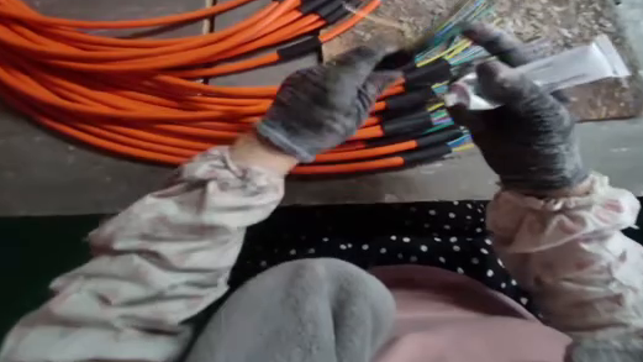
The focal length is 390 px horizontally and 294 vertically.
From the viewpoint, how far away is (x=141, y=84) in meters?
0.42

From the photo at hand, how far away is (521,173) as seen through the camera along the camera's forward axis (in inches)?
11.04

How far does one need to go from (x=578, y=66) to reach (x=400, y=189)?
24.9 cm

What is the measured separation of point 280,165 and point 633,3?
52.4cm

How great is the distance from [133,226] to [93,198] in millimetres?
186

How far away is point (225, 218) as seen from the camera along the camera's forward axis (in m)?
0.30

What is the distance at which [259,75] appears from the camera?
16.82 inches

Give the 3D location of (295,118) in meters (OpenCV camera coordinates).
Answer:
(-0.019, -0.061, 0.282)

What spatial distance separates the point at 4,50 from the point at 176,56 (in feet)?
0.61

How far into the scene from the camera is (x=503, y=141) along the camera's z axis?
0.883 ft

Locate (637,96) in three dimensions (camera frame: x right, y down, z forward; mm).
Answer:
(367, -123, 405)

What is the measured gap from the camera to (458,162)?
1.417 ft

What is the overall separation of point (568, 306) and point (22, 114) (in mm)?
573

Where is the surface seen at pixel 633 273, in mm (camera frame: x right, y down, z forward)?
(237, 88, 317)

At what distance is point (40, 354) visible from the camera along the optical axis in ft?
0.97

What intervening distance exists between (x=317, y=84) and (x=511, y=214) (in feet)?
0.67

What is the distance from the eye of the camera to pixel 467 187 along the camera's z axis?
0.43 meters

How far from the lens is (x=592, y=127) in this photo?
0.42m
